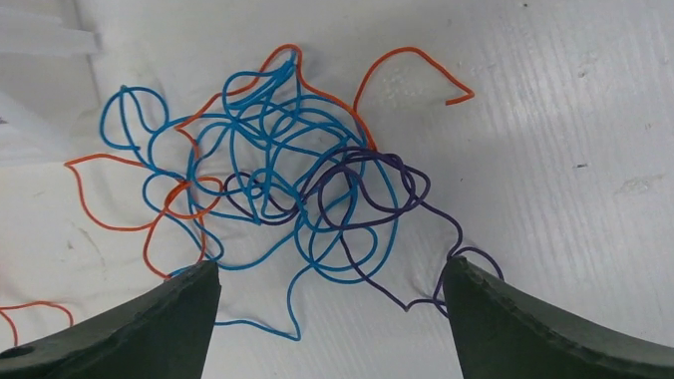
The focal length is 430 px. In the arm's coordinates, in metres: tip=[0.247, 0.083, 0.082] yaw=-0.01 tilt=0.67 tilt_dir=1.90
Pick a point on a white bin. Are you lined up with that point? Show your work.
White bin: at (6, 46)
Spot straight below the gripper: (360, 212)
Offset right in the picture ~ -0.138 m
Offset up in the picture ~ 0.078 m
Picture right, in the arm's axes = (cos(yaw), sin(yaw)) = (cos(-0.01), sin(-0.01)) = (1.000, -0.010)
Picture up, in the arm's axes = (-sin(yaw), cos(yaw)) = (0.010, 1.000)
Move = offset right * picture right + offset up * picture up = -0.138 * (1.000, -0.010) + 0.078 * (0.010, 1.000) = (-0.137, 0.079) m
Target = tip + move = (0.247, 0.083) + (-0.137, 0.079) = (0.110, 0.162) m
Distance to move = sqrt((-0.137)**2 + 0.079**2) = 0.158 m
Lined up (within 0.02 m)? 0.158 >= 0.02, so no
